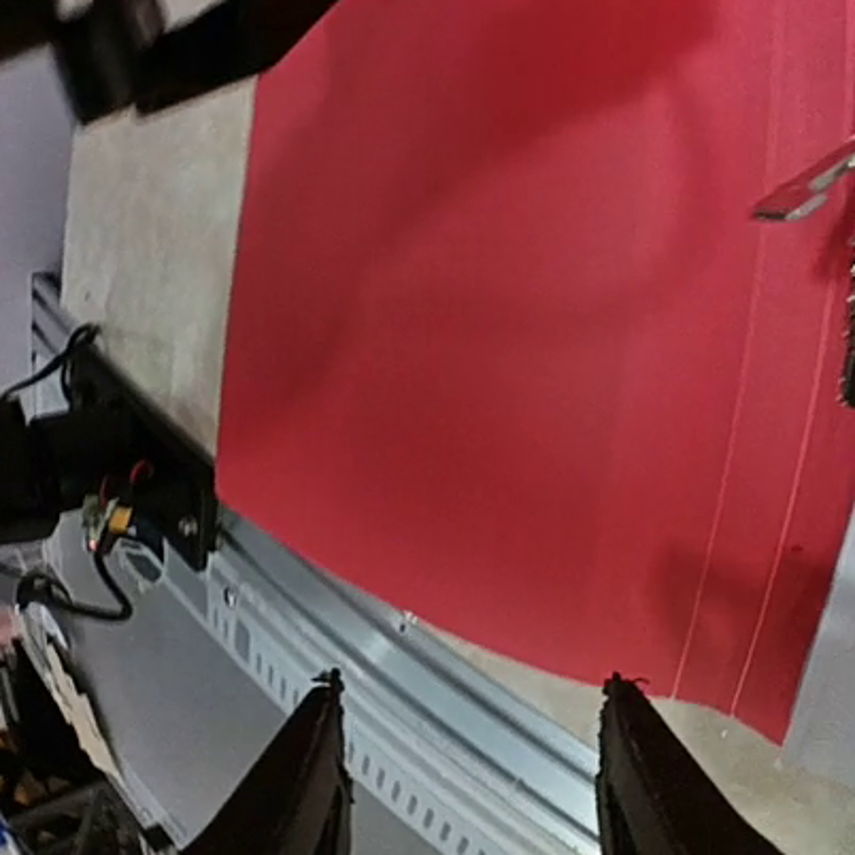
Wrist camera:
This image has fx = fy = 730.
### Can you tell me the distance from the gripper's fingers to the red plastic book-style folder near x=532, y=377 (millimeters)?
149

